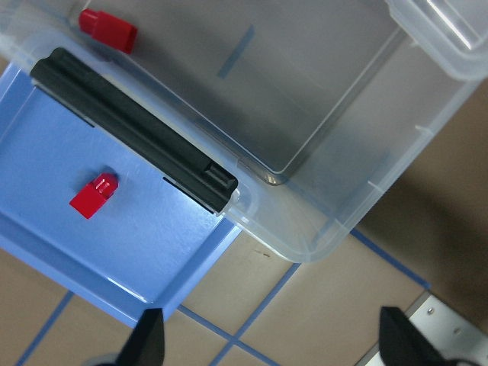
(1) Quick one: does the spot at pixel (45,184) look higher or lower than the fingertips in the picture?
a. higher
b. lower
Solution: a.
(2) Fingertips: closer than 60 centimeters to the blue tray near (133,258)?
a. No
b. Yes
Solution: b.
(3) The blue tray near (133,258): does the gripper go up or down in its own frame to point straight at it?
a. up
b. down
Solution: b.
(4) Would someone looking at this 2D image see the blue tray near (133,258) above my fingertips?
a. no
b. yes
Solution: b.
